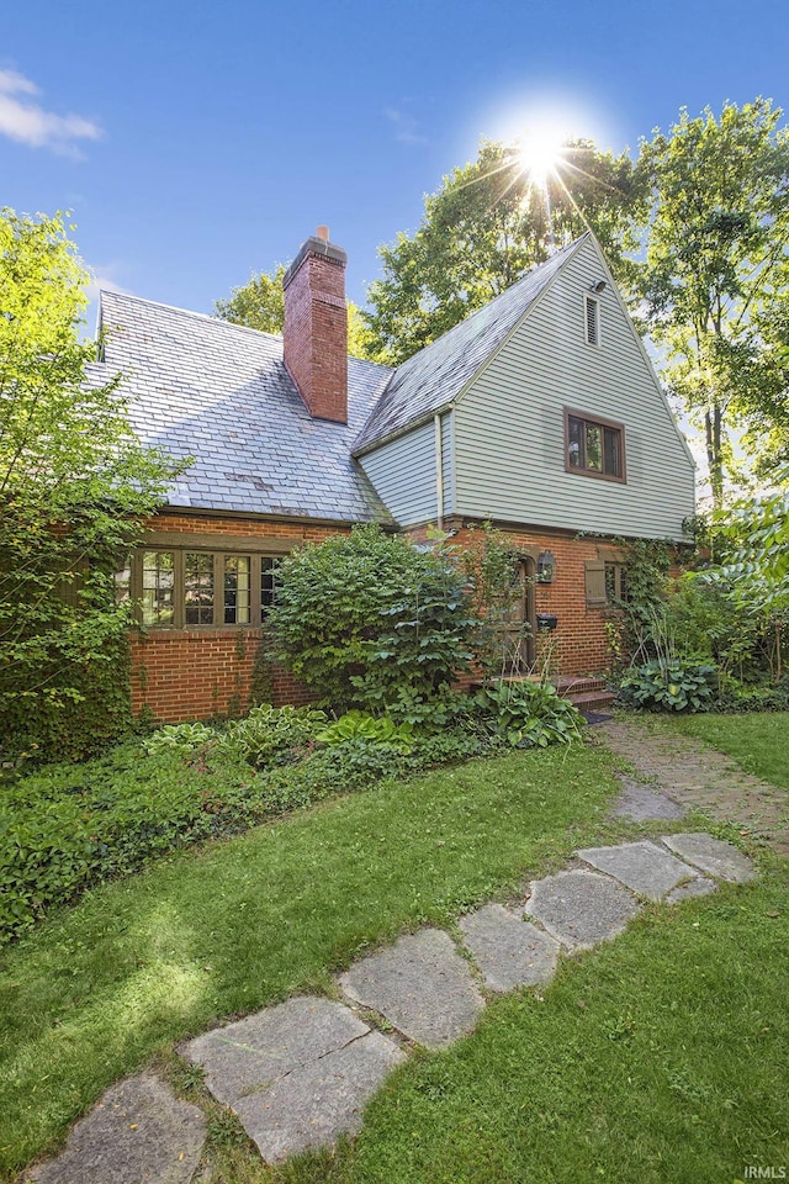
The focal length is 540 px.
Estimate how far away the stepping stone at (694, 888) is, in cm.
314.8
